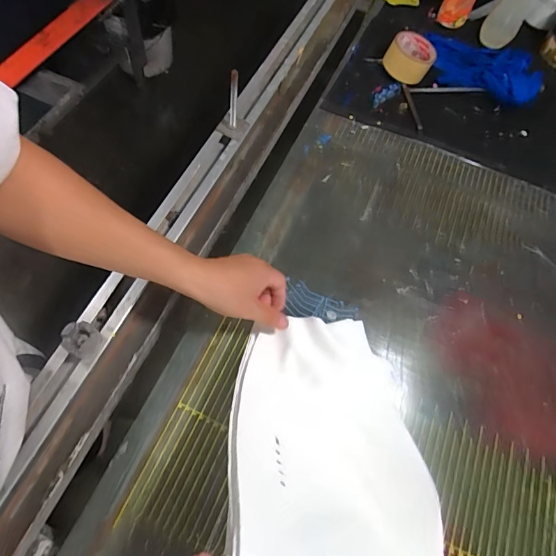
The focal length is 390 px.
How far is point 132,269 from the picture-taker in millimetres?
426

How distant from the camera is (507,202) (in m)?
0.675

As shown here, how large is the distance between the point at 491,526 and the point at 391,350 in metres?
0.220

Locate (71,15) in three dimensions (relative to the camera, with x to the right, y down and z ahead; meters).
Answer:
(-0.671, -0.855, 1.196)

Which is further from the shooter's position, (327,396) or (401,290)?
(401,290)

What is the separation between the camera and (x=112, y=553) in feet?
1.417

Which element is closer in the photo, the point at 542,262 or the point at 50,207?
the point at 50,207

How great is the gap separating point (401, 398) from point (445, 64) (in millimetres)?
690

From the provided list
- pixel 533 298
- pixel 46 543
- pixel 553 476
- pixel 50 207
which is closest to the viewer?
pixel 50 207

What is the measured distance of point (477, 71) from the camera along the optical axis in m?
0.775

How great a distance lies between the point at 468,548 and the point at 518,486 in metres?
0.098

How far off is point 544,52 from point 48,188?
98.3 cm

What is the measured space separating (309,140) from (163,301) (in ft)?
1.248

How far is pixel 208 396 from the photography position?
50.9 centimetres

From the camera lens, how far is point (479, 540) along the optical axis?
487 millimetres

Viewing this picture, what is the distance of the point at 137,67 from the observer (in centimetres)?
165.5

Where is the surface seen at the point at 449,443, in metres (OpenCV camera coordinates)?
(0.213, 0.206, 0.522)

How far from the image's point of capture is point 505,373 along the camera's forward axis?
564mm

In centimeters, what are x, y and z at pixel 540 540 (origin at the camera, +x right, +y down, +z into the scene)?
(30.2, 30.1, 49.3)

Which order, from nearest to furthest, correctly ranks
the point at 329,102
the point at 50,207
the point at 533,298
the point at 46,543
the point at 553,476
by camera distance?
the point at 50,207
the point at 46,543
the point at 553,476
the point at 533,298
the point at 329,102

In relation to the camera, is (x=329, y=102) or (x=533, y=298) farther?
(x=329, y=102)

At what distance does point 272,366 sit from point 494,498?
0.306 m

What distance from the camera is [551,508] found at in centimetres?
50.6
